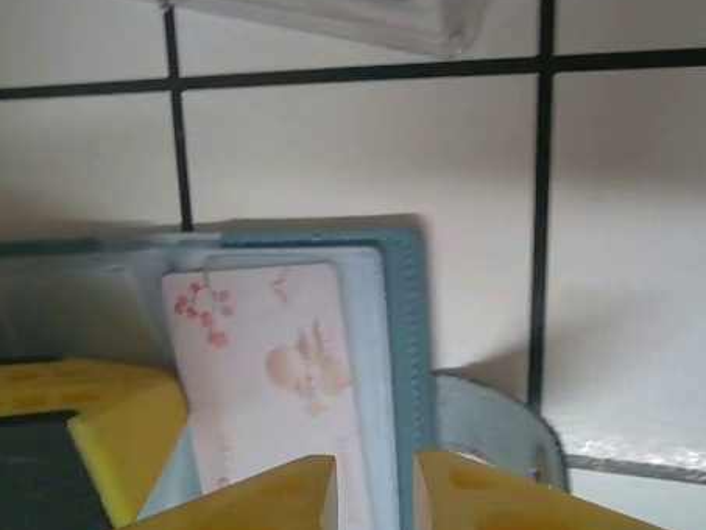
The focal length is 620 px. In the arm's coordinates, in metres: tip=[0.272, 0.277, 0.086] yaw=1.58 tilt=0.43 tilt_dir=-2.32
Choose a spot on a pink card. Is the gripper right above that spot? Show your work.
Pink card: pixel (259, 339)
Going straight down, the gripper lands at: (461, 340)
Gap right in the picture ≈ -0.057 m
Gap up in the picture ≈ -0.001 m
Picture right, in the arm's axes = (cos(yaw), sin(yaw)) = (cos(1.58), sin(1.58)) = (-0.009, 1.000)
Picture up, in the arm's axes = (-sin(yaw), cos(yaw)) = (-1.000, -0.009)
Move = gap right × picture right + gap up × picture up = -0.057 × (-0.009, 1.000) + (-0.001) × (-1.000, -0.009) = (0.002, -0.057) m
Target = tip + move = (0.272, 0.277) + (0.002, -0.057) = (0.274, 0.220) m
Distance to move = √(0.002² + (-0.057)²) = 0.057 m
Lined up (within 0.02 m)? 0.057 ≥ 0.02, so no
